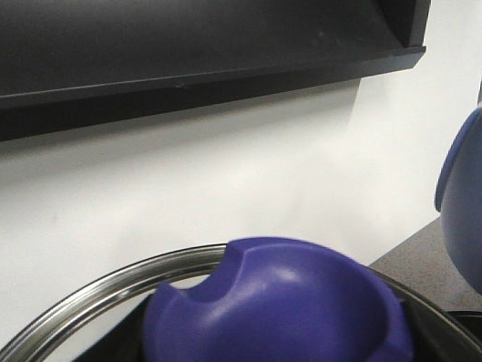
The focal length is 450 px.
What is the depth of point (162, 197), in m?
0.37
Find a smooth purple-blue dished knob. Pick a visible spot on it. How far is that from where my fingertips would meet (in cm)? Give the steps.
Where the fingertips would meet: pixel (279, 328), depth ≈ 11.6 cm
Smooth purple-blue dished knob: pixel (290, 344), depth ≈ 9.7 cm
Forward = object depth − fingertip depth = 9.7 − 11.6 = -1.9 cm
Right of the fingertips ≈ 0.2 cm
Down from the fingertips ≈ -0.2 cm
Straight-line distance = √(forward² + right² + down²) = √((-1.9)² + 0.2² + (-0.2)²) = 1.9 cm
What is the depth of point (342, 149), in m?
0.54
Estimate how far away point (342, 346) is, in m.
0.10
